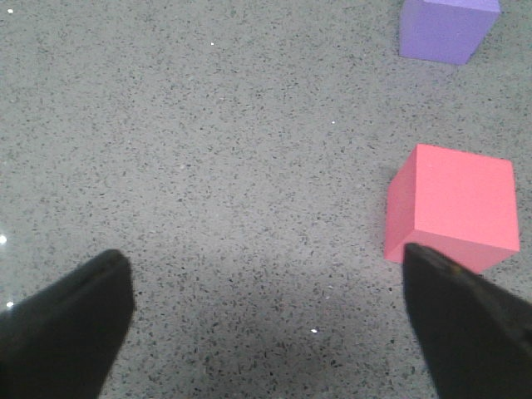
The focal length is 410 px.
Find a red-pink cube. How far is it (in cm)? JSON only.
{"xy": [451, 197], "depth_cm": 24.5}
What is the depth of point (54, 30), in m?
0.38
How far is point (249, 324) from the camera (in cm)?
26.3
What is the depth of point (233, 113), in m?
0.34
